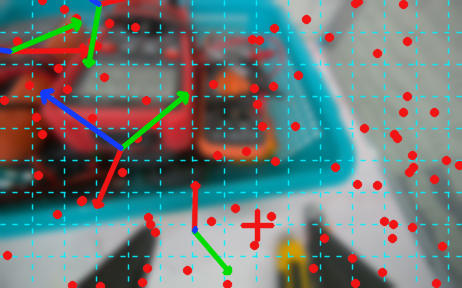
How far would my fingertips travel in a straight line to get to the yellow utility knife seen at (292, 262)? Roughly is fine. Approx. 13 cm.
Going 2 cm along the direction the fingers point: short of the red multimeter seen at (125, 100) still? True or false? True.
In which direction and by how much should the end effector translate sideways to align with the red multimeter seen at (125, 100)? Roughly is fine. Left 6 cm.
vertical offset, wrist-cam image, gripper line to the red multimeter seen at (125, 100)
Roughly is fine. Up 7 cm.
